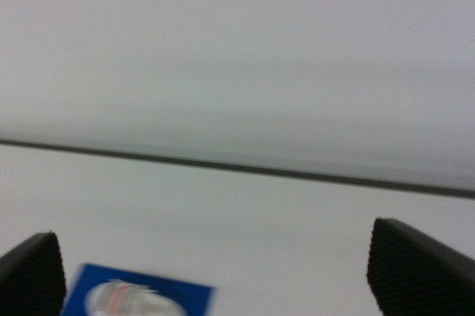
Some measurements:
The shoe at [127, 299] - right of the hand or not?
No.
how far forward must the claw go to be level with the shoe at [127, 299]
The shoe at [127, 299]: 0.32 m.
